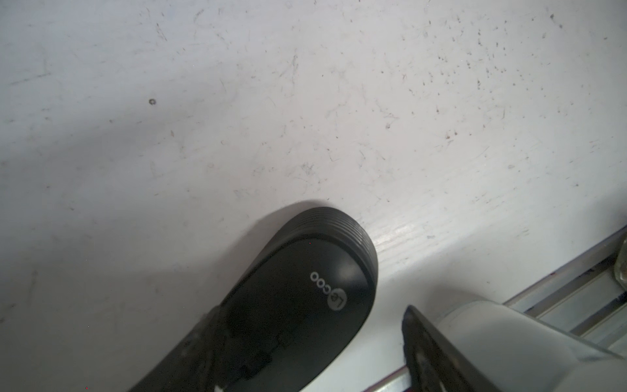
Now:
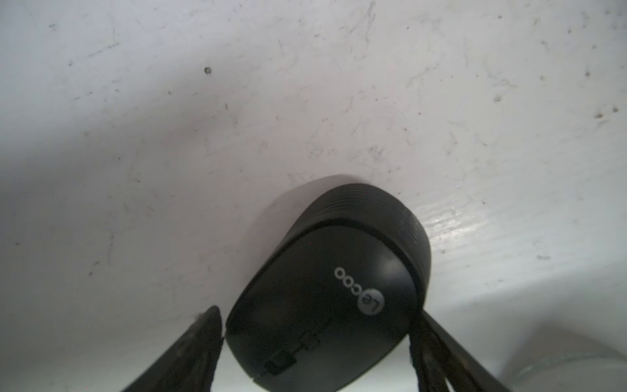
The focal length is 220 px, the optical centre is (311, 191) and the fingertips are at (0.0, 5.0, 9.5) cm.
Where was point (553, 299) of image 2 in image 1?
[441, 266]
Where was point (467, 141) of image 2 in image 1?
[372, 157]
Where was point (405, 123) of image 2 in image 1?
[327, 145]
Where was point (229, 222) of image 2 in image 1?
[179, 240]
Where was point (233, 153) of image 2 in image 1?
[181, 175]
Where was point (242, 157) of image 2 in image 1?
[190, 178]
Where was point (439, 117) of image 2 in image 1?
[351, 140]
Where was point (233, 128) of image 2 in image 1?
[180, 152]
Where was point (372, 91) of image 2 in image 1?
[300, 120]
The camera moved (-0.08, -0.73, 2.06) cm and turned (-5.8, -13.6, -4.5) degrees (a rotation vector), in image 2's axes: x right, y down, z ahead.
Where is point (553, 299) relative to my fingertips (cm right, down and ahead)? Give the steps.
In image 1: (441, 266)
Lens distortion: small
With the camera's turn undone = (441, 266) rotated by (5.8, 13.6, 4.5) degrees = (511, 267)
Parallax in x = 511 − 553 = -42 px
Pixels from centre = 511 − 311 = 200 px
Depth = (focal length × move right − pixels from centre × move ahead) ÷ parallax = (220 × (-0.08) − 200 × 2.06) ÷ (-42) = (-17.6 − 412) ÷ (-42) = -429.6 ÷ (-42) = 10.2 cm
Right of the camera ≈ 11.2 cm
Down from the camera ≈ 4.7 cm
Offset = (right, down, depth) − fingertips = (11.2, 4.7, 10.2) − (0.0, 5.0, 9.5) = (11.2, -0.3, 0.7) cm
Between the fingers? no
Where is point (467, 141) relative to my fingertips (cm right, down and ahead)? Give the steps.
In image 1: (372, 157)
Lens distortion: small
With the camera's turn undone = (372, 157) rotated by (5.8, 13.6, 4.5) degrees = (439, 137)
Parallax in x = 439 − 467 = -28 px
Pixels from centre = 439 − 311 = 128 px
Depth = (focal length × move right − pixels from centre × move ahead) ÷ parallax = (220 × (-0.08) − 128 × 2.06) ÷ (-28) = (-17.6 − 263.68) ÷ (-28) = -281.28 ÷ (-28) = 10.0 cm
Right of the camera ≈ 7.1 cm
Down from the camera ≈ -2.1 cm
Offset = (right, down, depth) − fingertips = (7.1, -2.1, 10.0) − (0.0, 5.0, 9.5) = (7.1, -7.1, 0.5) cm
Between the fingers? no
